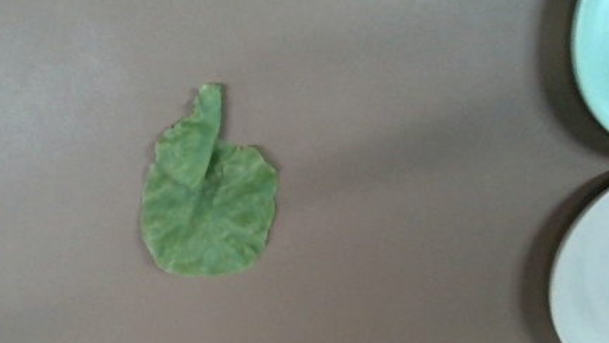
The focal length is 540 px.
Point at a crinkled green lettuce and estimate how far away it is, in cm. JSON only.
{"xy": [208, 194], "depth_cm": 42.2}
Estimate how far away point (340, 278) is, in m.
0.449
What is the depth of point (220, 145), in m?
0.413
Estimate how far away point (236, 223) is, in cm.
42.7
